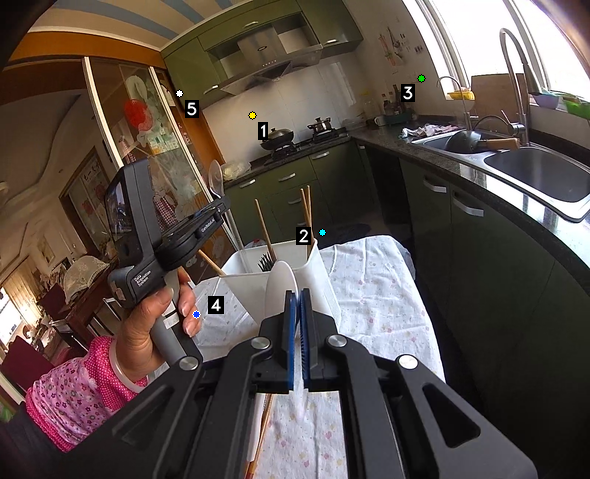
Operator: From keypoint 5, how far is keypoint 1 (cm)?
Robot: The actual distance between keypoint 5 and keypoint 1 is close to 80.4 cm.
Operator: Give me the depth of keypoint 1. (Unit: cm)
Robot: The distance from the camera to keypoint 1 is 205.1 cm.
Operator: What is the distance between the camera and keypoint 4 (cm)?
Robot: Keypoint 4 lies at roughly 21.1 cm from the camera.
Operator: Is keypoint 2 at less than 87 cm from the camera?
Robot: No
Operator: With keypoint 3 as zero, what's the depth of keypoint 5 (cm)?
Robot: The distance from the camera to keypoint 5 minus the distance to keypoint 3 comes out to 54.0 cm.
